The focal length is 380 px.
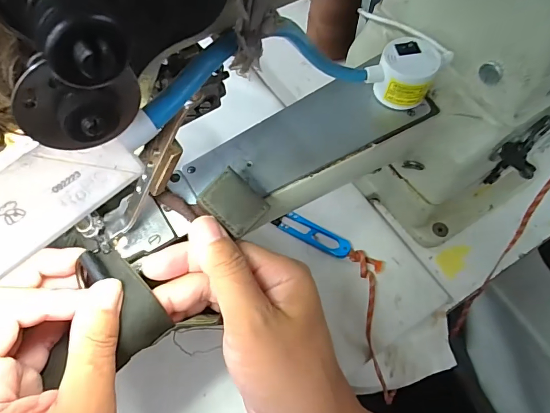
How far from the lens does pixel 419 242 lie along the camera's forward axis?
0.381 metres

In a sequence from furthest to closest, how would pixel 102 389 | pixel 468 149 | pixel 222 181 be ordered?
1. pixel 468 149
2. pixel 222 181
3. pixel 102 389

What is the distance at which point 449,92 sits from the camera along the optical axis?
269 mm

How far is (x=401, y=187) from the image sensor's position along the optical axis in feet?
1.162

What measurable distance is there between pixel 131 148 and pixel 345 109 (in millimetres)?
182

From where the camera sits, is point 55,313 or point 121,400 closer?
point 55,313

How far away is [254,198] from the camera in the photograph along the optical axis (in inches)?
8.69

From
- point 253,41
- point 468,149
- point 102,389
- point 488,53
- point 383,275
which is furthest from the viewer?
point 383,275

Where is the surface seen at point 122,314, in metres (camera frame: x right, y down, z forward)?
(-0.081, 0.058, 0.206)

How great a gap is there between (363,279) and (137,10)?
0.981ft

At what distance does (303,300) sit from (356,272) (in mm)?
147

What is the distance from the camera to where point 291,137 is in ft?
0.835

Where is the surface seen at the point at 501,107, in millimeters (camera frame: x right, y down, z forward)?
(149, -65, 253)

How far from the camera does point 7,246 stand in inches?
4.21

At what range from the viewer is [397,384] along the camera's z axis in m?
0.338

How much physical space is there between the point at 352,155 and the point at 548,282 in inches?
19.28

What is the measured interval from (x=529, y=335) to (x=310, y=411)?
0.505 meters

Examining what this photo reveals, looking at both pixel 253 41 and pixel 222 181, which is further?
pixel 222 181

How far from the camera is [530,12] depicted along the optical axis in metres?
0.215

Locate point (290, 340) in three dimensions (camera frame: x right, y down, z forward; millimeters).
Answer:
(7, 67, 190)

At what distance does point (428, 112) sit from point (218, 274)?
177 mm

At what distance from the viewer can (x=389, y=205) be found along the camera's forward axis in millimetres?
392

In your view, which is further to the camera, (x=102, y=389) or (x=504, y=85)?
(x=504, y=85)
